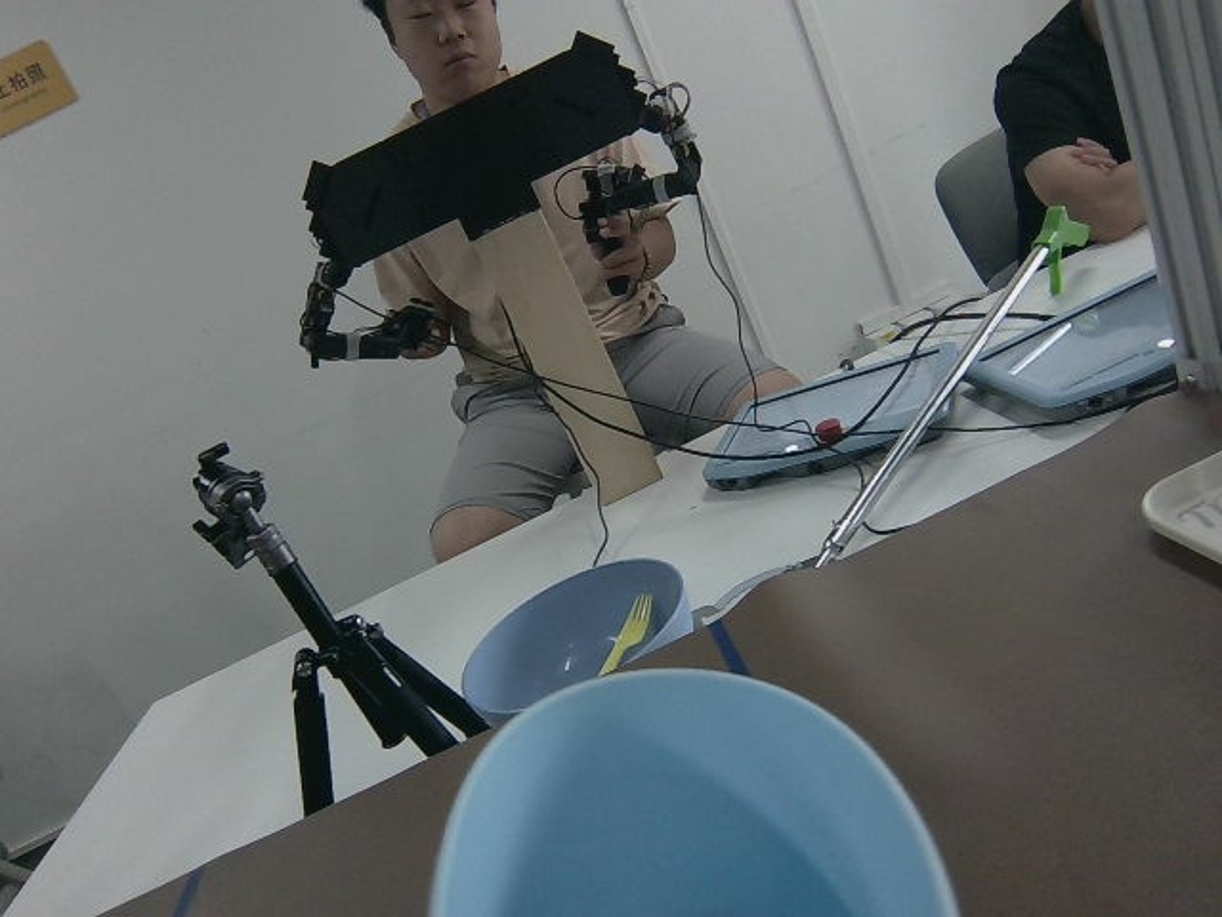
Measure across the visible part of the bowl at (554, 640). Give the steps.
True span ≈ 19.4 cm
Edges: (463, 685), (682, 580)
Span in pixels = √((682 − 463)² + (685 − 580)²) = 243 px
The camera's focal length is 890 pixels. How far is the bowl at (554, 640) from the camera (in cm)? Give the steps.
Depth = focal length × true span ÷ span in pixels = 890 × 19.4 ÷ 243 = 71.1 cm
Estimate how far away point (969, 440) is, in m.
0.915
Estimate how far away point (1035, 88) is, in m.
1.364
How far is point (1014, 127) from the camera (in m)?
1.400
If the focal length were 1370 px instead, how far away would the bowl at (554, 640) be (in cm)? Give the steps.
Depth = focal length × true span ÷ span in pixels = 1370 × 19.4 ÷ 243 = 109.4 cm
